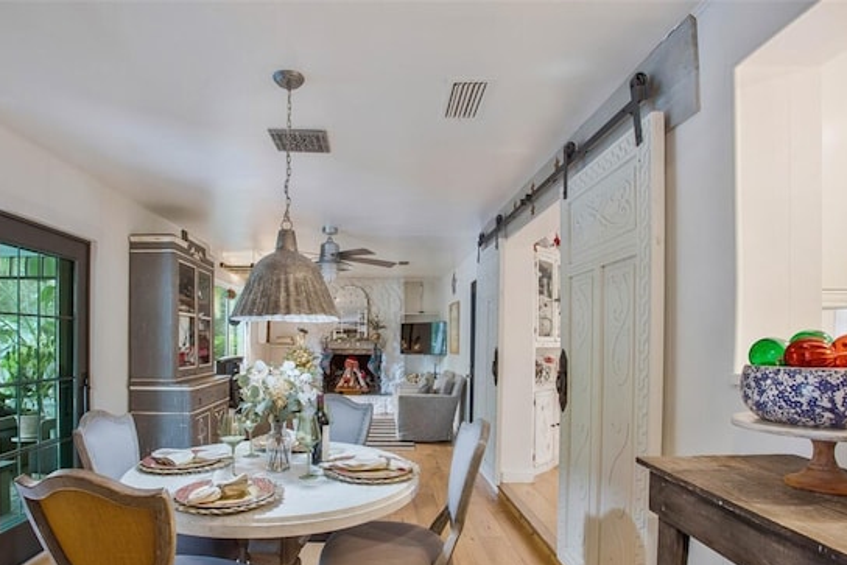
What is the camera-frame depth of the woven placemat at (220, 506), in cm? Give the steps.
Edge pixels: (173, 501), (282, 493)
Real size across the line of sight ~ 36.1 cm
Apparent size = sqrt((282 - 173)**2 + (501 - 493)**2) = 109 px
Focal length ~ 470 px
Depth = focal length * real size / apparent size = 470 * 36.1 / 109 = 155.7 cm
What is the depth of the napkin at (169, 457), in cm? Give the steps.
Edge pixels: (150, 456), (194, 456)
Real size across the line of sight ~ 20.5 cm
Apparent size = 194 - 150 = 44 px
Depth = focal length * real size / apparent size = 470 * 20.5 / 44 = 219.0 cm
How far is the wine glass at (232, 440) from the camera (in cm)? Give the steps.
Edge pixels: (232, 409), (232, 475)
Real size across the line of sight ~ 28.0 cm
Apparent size = 475 - 409 = 66 px
Depth = focal length * real size / apparent size = 470 * 28.0 / 66 = 199.4 cm
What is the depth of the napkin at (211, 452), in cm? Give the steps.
Edge pixels: (193, 452), (230, 447)
Real size across the line of sight ~ 18.7 cm
Apparent size = sqrt((230 - 193)**2 + (452 - 447)**2) = 37 px
Depth = focal length * real size / apparent size = 470 * 18.7 / 37 = 237.5 cm
